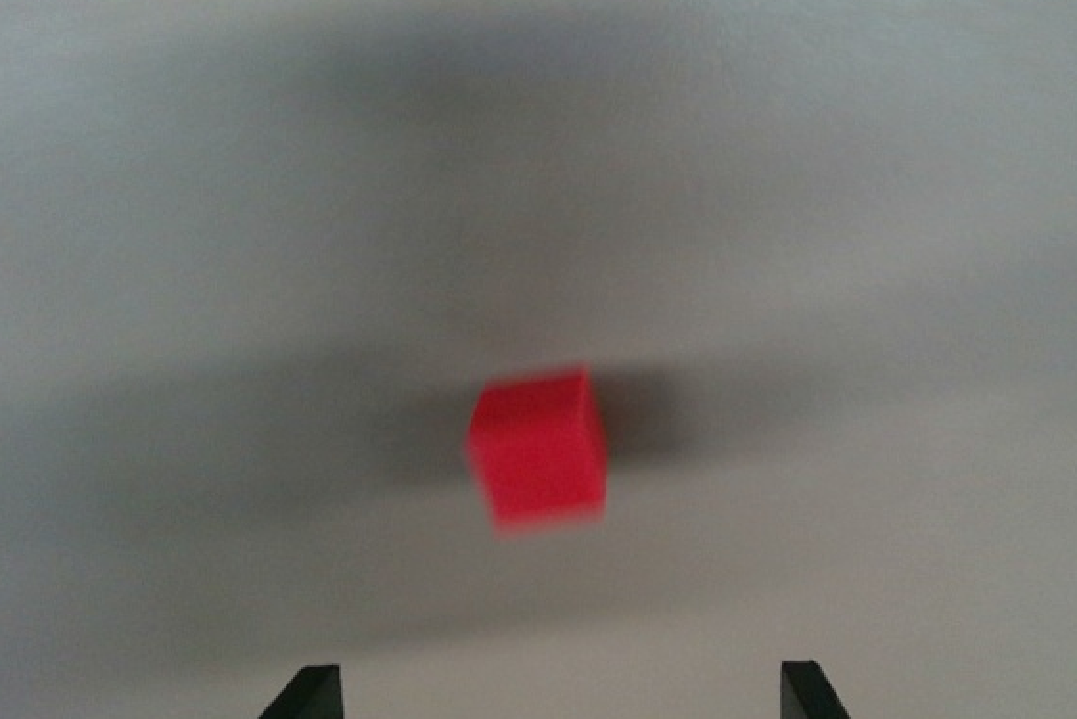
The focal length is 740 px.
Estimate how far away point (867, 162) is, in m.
0.20
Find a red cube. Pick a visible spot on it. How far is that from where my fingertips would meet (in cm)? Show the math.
Where the fingertips would meet: pixel (563, 673), depth ≈ 16.4 cm
Red cube: pixel (537, 447), depth ≈ 21.8 cm
Ahead = object depth - fingertip depth = 21.8 - 16.4 = 5.4 cm
Right of the fingertips ≈ -1.1 cm
Down from the fingertips ≈ -4.7 cm
Straight-line distance = √(ahead² + right² + down²) = √(5.4² + (-1.1)² + (-4.7)²) = 7.2 cm
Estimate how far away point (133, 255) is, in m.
0.22
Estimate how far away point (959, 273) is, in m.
0.22
